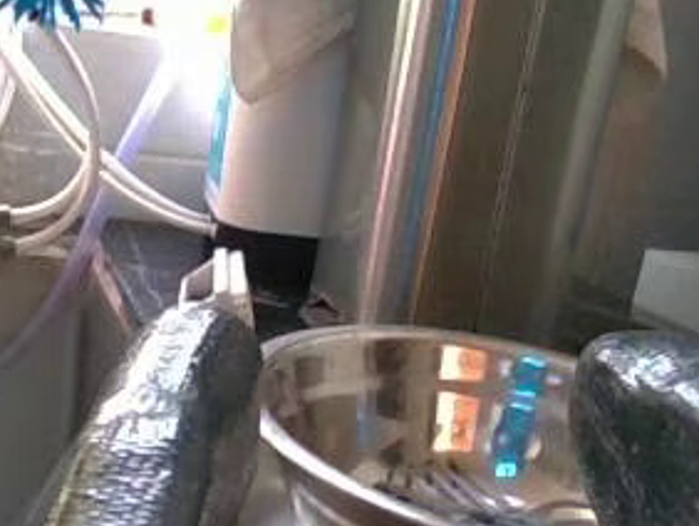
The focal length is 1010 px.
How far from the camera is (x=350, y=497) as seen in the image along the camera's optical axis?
0.738ft

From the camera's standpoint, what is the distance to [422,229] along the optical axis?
46.5cm

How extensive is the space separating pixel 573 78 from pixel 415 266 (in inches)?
4.45

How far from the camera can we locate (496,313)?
0.49 metres

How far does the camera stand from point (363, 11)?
0.51 meters

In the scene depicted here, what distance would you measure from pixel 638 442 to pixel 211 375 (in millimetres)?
37

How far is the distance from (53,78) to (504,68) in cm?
24.9

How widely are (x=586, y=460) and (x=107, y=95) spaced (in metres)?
0.56

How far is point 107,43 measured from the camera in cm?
61.5

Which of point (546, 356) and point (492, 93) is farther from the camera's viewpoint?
point (492, 93)

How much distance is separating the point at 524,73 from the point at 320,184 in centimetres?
14.0

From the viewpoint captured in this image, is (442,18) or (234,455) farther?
(442,18)

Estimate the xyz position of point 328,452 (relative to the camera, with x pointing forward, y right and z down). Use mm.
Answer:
(294, -6, 57)

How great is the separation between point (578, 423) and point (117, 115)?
0.55m

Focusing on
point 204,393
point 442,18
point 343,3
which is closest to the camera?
point 204,393

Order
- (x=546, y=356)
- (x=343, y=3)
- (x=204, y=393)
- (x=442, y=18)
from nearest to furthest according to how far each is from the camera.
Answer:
(x=204, y=393), (x=546, y=356), (x=442, y=18), (x=343, y=3)

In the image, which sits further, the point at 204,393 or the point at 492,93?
the point at 492,93

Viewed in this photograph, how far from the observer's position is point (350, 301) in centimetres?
48.1

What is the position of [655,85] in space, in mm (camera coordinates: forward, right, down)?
(619, 185, -107)

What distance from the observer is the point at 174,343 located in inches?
3.36

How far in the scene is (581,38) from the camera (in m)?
0.47

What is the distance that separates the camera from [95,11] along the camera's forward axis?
1.584 feet

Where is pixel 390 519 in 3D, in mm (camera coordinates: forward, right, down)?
(224, 9, 59)
